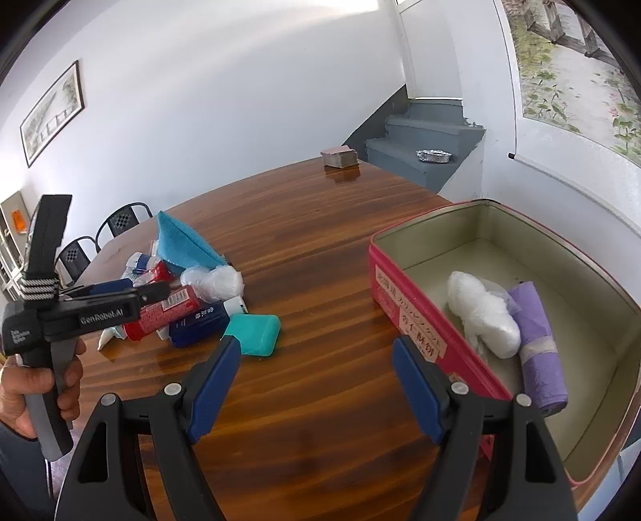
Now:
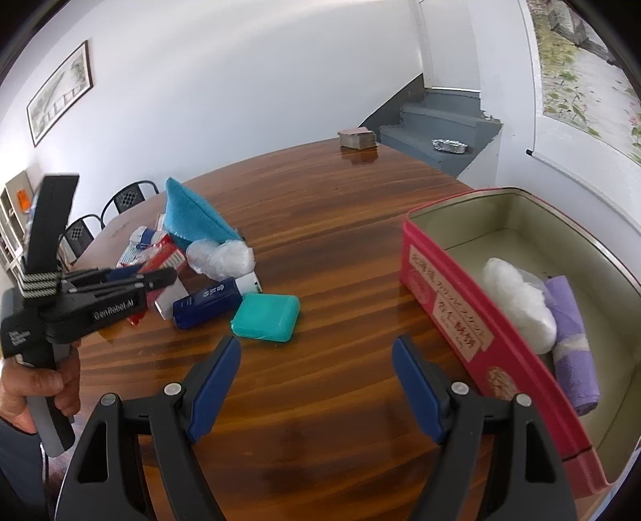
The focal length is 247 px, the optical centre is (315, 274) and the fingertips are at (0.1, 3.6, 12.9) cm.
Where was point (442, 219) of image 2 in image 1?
[410, 237]
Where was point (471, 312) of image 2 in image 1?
[427, 324]
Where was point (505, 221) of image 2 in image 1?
[476, 231]
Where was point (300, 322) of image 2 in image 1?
[281, 338]
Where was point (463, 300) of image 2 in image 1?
[419, 313]
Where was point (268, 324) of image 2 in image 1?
[253, 341]
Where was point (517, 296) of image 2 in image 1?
[477, 306]
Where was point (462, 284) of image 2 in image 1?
[417, 299]
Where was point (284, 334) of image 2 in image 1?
[267, 349]
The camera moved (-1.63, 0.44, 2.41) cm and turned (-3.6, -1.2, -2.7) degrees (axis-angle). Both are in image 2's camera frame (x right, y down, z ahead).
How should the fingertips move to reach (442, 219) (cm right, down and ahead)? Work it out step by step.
Same point in image 1: (410, 237)
Lens distortion: too large to triangulate
Estimated depth ~ 19.6 cm
Right of the camera ~ 11.3 cm
Down from the camera ~ -4.9 cm
Offset = (right, down, depth) - fingertips = (11.3, -4.9, 19.6) - (0.1, 3.6, 12.9) = (11.2, -8.5, 6.7) cm
Is that point where the fingertips would close? no
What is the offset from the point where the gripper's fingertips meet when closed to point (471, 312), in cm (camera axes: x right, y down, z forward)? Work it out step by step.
Same point in image 1: (427, 324)
Lens distortion: too large to triangulate
Estimated depth ~ 12.0 cm
Right of the camera ~ 9.0 cm
Down from the camera ~ 2.2 cm
Offset = (right, down, depth) - fingertips = (9.0, 2.2, 12.0) - (0.1, 3.6, 12.9) = (8.9, -1.4, -0.9) cm
Is that point where the fingertips would close? no
